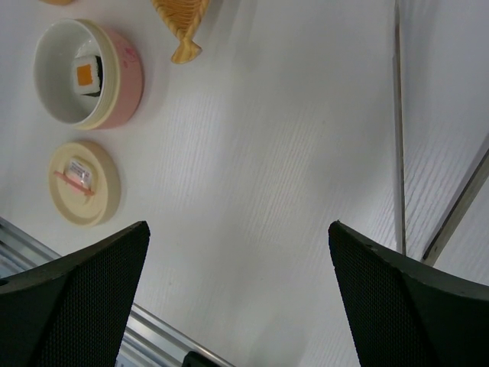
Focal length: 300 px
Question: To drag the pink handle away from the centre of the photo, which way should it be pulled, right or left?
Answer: left

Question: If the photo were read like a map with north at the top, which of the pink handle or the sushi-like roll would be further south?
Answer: the pink handle

